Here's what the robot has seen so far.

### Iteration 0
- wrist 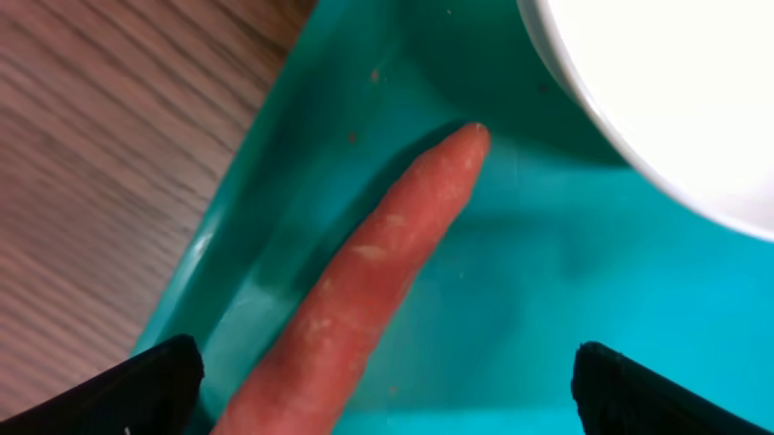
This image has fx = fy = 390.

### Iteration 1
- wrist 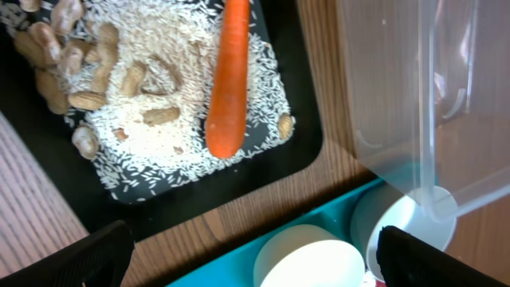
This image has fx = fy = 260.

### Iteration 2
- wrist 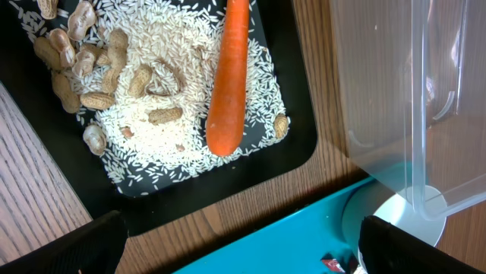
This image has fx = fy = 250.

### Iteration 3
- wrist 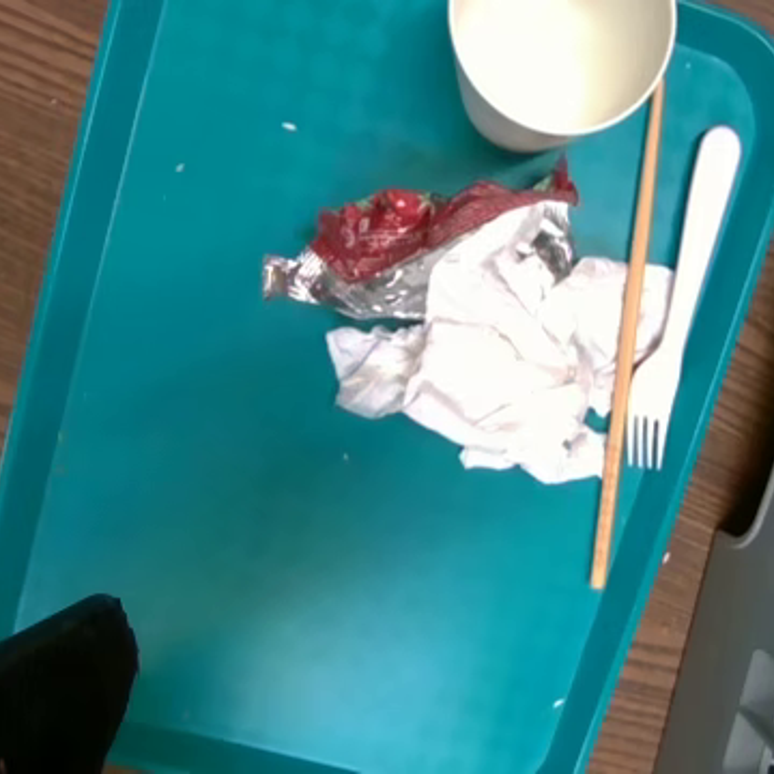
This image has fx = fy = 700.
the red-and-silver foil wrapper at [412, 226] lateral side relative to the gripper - left
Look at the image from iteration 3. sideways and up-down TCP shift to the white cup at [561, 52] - 33 mm right; 70 mm up
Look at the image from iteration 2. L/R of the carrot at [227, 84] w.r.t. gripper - left
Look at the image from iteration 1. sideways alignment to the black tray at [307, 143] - 45 mm right
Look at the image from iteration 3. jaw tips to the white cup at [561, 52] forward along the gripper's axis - 194 mm
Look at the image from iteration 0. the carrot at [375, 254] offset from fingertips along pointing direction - 9 mm
